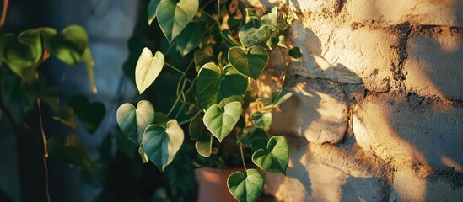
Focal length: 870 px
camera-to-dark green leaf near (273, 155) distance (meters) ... 1.25
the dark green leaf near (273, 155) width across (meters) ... 0.05
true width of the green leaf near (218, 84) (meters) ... 0.07
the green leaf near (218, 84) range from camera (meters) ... 1.25
